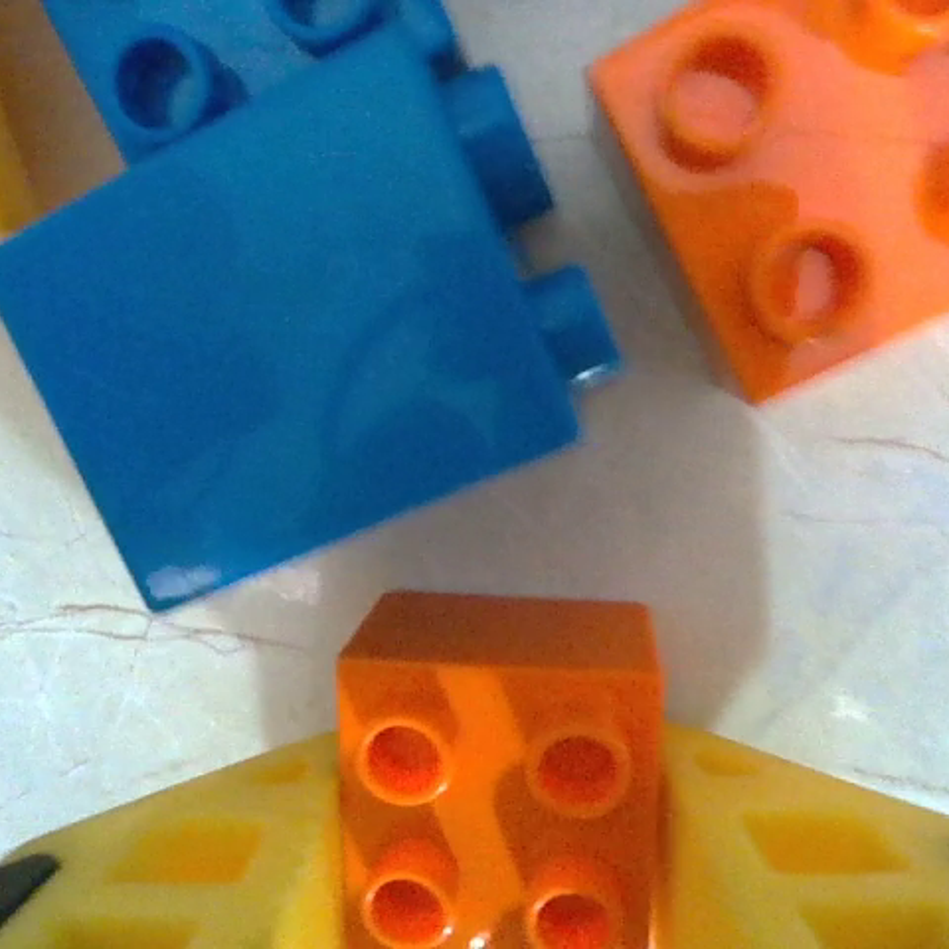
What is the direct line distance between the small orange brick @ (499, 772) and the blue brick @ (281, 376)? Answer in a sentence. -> I get 4.1 centimetres.
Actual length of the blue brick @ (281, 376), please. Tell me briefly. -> Looks like 4.5 centimetres.
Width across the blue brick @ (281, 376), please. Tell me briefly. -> Around 3.1 centimetres, I'd say.
